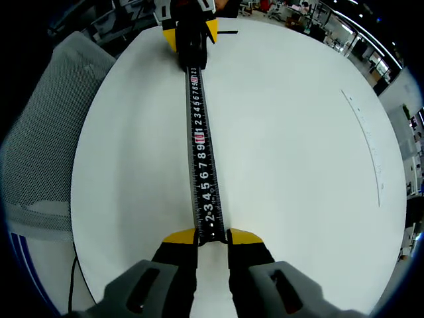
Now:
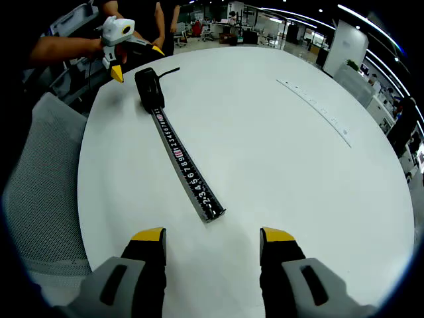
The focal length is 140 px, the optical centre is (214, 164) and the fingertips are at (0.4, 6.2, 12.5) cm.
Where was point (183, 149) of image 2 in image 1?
[208, 134]
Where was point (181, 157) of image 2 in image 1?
[202, 144]
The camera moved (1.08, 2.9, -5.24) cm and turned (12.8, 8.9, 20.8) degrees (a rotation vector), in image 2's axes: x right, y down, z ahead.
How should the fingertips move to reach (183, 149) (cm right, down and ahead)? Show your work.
In image 1: (208, 134)
Lens distortion: small
With the camera's turn undone = (208, 134) rotated by (-12.8, -8.9, -20.8) degrees = (182, 173)
Shift in y = 173 - 149 = 24 px
Pixels from centre = 173 - 164 = 9 px
Depth = (focal length * move down - pixels from centre * move ahead) / shift = (140 * 2.9 - 9 * (-5.24)) / 24 = (406 - (-47.16)) / 24 = 453.16 / 24 = 18.9 cm
Right of the camera = (x - centre x) * depth / focal length = (183 - 214) * 18.9 / 140 = -4.2 cm
Down from the camera = (y - centre y) * depth / focal length = (149 - 164) * 18.9 / 140 = -2.0 cm
From the fingertips = (right, down, depth) - fingertips = (-4.2, -2.0, 18.9) - (0.4, 6.2, 12.5) = (-4.6, -8.2, 6.4) cm
Between the fingers? no
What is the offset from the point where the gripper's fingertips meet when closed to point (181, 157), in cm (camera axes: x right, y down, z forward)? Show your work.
In image 1: (202, 144)
Lens distortion: small
With the camera's turn undone = (202, 144) rotated by (-12.8, -8.9, -20.8) degrees = (179, 184)
Shift in y = 184 - 157 = 27 px
Pixels from centre = 184 - 164 = 20 px
Depth = (focal length * move down - pixels from centre * move ahead) / shift = (140 * 2.9 - 20 * (-5.24)) / 27 = (406 - (-104.8)) / 27 = 510.8 / 27 = 18.9 cm
Right of the camera = (x - centre x) * depth / focal length = (181 - 214) * 18.9 / 140 = -4.5 cm
Down from the camera = (y - centre y) * depth / focal length = (157 - 164) * 18.9 / 140 = -0.9 cm
From the fingertips = (right, down, depth) - fingertips = (-4.5, -0.9, 18.9) - (0.4, 6.2, 12.5) = (-4.9, -7.1, 6.4) cm
Between the fingers? no
